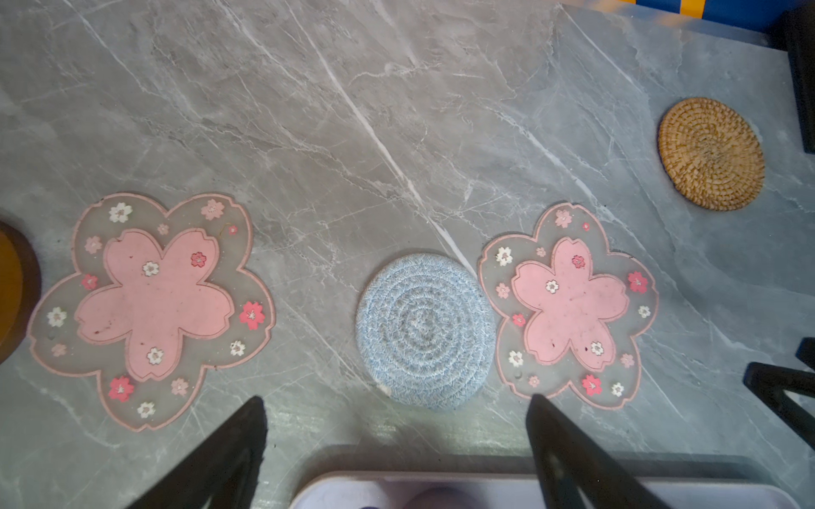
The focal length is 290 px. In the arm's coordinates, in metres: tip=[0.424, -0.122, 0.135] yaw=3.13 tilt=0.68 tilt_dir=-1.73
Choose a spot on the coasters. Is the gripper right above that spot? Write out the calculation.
Coasters: pixel (423, 330)
Going straight down, the gripper lands at: (375, 360)
Error right in the image ≈ 0.036 m
Error up in the image ≈ 0.019 m
Image right, in the arm's axes = (cos(yaw), sin(yaw)) = (cos(3.13), sin(3.13)) = (-1.000, 0.012)
Image up, in the arm's axes = (-sin(yaw), cos(yaw)) = (-0.012, -1.000)
Move = error right * image right + error up * image up = 0.036 * (-1.000, 0.012) + 0.019 * (-0.012, -1.000) = (-0.036, -0.019) m
New position = tip + move = (0.424, -0.122) + (-0.036, -0.019) = (0.388, -0.141) m
Distance to move = sqrt((-0.036)^2 + (-0.019)^2) = 0.041 m
Lined up (within 0.02 m)? 0.041 >= 0.02, so no
